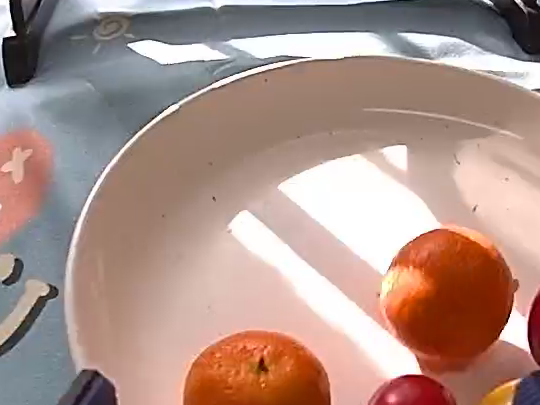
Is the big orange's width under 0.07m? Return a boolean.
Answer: true
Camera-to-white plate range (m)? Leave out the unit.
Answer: 0.248
